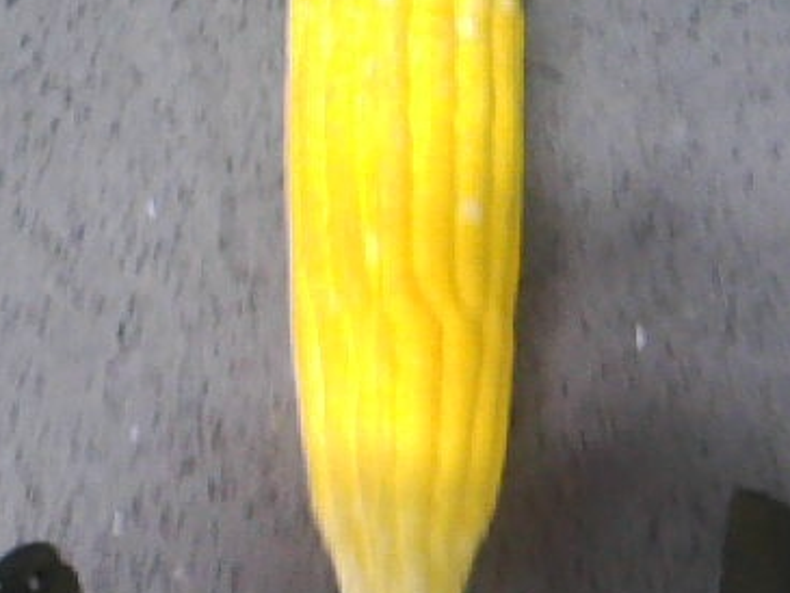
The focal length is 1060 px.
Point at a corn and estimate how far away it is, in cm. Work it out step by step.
Position in the image: (403, 91)
Opposite edges: (291, 271), (518, 271)
Size in the image = 518 − 291 = 227 px
Real size ≈ 4.5 cm
Depth = focal length × real size / size in the image = 1060 × 4.5 / 227 = 21.0 cm
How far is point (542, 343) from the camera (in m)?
0.242
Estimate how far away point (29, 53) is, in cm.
24.4
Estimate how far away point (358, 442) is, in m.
0.197
